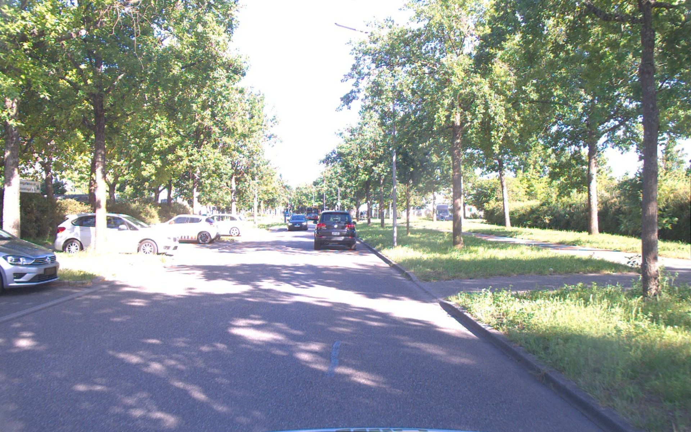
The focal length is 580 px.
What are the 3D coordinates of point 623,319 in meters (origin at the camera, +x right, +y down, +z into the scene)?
(3.06, 1.14, 6.53)

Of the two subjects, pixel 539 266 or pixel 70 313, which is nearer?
pixel 70 313

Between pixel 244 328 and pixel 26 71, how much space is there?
776 cm

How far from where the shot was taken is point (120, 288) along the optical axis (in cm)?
1242

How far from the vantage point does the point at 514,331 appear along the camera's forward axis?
697cm

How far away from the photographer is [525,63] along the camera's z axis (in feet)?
34.8

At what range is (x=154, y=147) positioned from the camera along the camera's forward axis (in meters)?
30.7

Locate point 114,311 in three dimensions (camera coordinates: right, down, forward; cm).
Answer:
(-392, 155, 961)

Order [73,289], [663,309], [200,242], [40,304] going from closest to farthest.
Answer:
[663,309], [40,304], [73,289], [200,242]

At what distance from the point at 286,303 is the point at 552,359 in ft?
16.7

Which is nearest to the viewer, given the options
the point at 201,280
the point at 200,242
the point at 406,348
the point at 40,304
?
the point at 406,348

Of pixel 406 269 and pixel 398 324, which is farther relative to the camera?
pixel 406 269

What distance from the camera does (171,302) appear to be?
399 inches

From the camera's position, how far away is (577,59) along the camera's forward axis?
8762mm

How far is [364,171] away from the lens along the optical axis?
53.7 m

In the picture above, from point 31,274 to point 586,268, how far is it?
11852mm

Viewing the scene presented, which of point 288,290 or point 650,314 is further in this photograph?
point 288,290

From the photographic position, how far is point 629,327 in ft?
21.4

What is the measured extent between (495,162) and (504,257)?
81.0 feet

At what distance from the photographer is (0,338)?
7.55m

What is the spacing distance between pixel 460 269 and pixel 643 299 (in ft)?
21.5

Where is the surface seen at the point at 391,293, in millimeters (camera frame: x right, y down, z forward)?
(777, 1485, 11119)

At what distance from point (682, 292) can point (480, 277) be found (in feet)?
17.9
